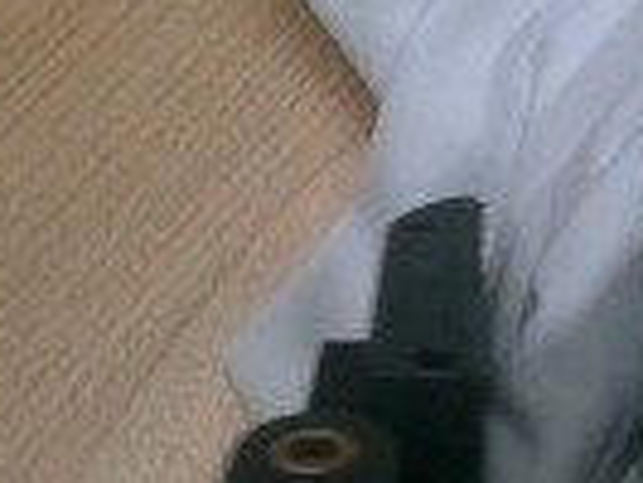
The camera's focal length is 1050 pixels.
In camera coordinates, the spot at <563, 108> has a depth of 10.5 centimetres.
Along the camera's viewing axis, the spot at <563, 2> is 11.4 centimetres out.
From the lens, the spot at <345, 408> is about 8.1 centimetres away.
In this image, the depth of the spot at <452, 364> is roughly 7.7 centimetres.
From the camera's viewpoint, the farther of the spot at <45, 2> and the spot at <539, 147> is the spot at <45, 2>.
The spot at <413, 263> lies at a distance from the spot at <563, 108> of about 2.7 centimetres.
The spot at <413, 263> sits 9.0 centimetres from the camera.
